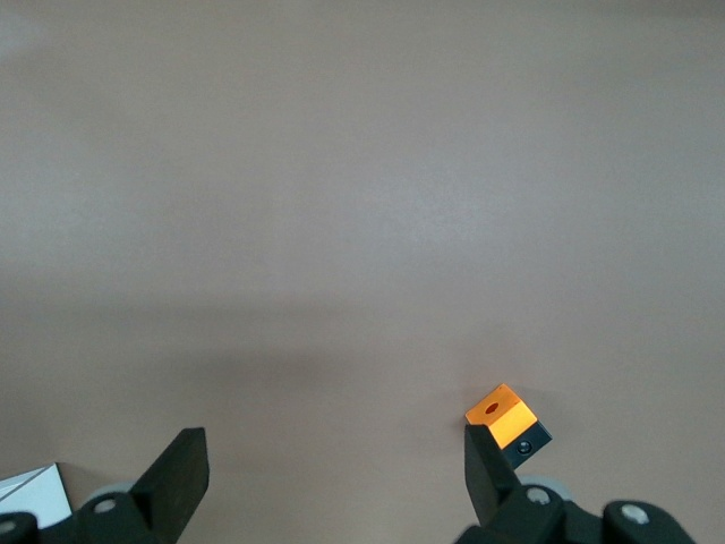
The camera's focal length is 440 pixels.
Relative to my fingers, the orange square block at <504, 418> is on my right.
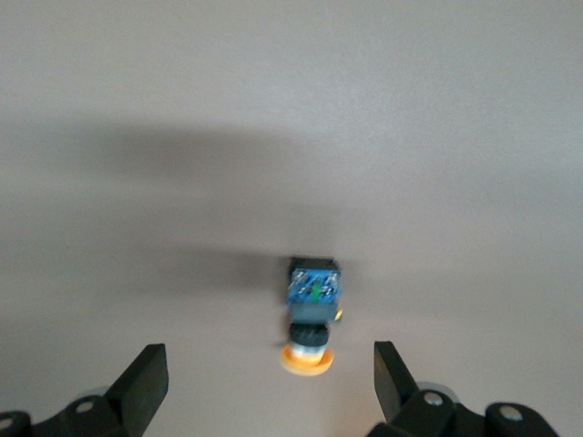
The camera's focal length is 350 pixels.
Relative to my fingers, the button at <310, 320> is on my right.
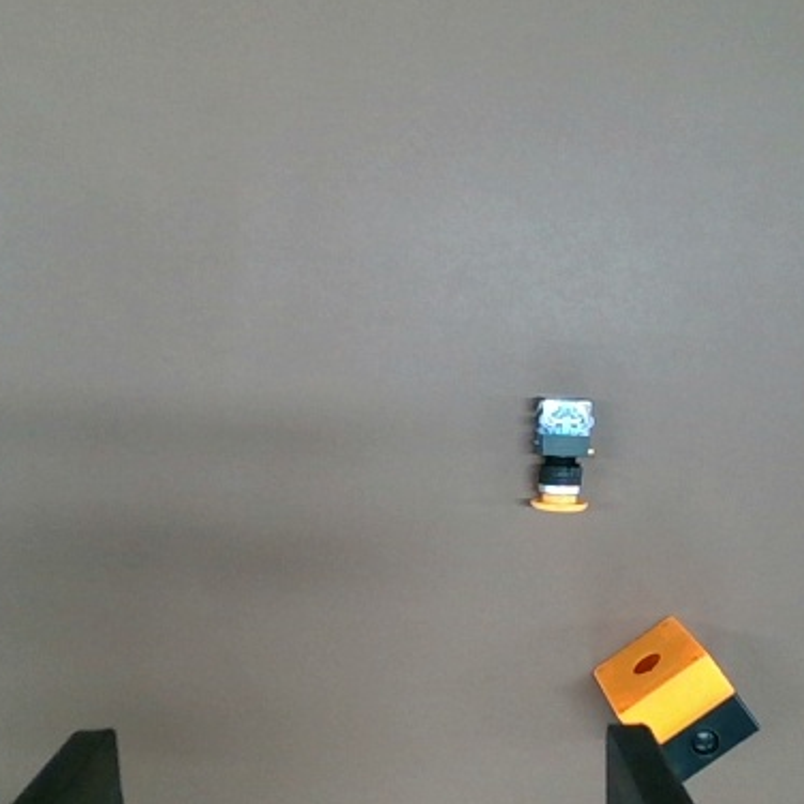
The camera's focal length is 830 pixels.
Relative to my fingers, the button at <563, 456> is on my right.
